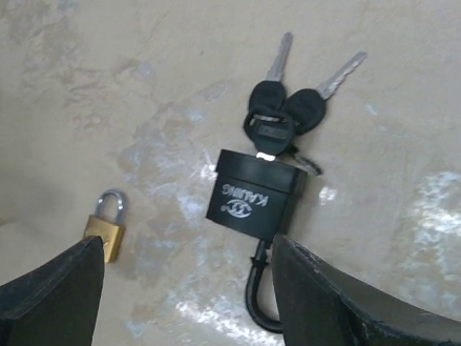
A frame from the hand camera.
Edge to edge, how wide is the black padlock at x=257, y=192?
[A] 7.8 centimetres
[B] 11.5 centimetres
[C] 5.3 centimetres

C

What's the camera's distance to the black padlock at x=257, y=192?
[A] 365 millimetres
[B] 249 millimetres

B

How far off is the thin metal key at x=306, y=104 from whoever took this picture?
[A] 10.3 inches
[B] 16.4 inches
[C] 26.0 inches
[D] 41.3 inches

A

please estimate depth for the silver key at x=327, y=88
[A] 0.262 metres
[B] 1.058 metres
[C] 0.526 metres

A

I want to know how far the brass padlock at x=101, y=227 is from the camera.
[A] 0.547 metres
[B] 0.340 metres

B

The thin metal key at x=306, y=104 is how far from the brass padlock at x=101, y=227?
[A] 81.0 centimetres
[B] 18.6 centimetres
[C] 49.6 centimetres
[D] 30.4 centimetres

B

